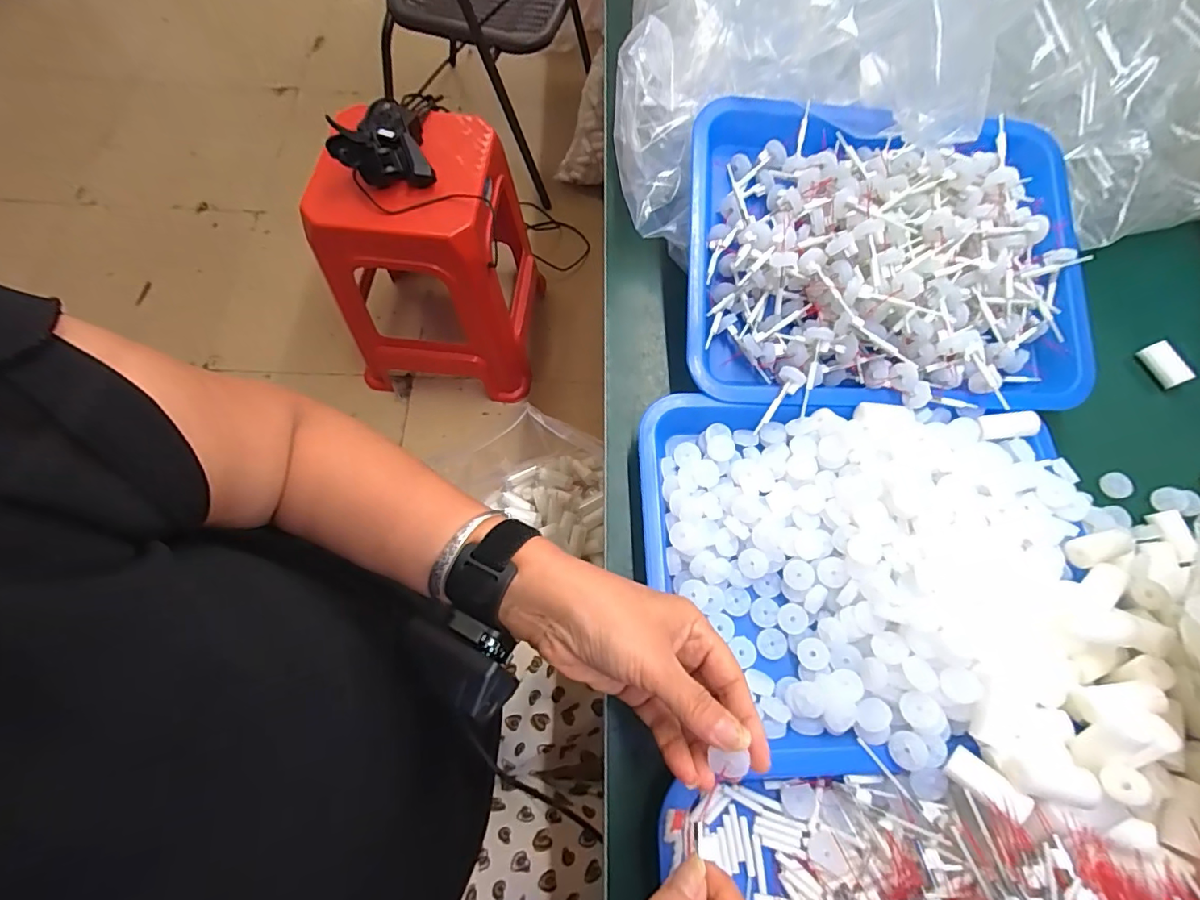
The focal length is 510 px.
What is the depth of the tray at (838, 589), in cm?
36.1
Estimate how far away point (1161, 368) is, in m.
0.453
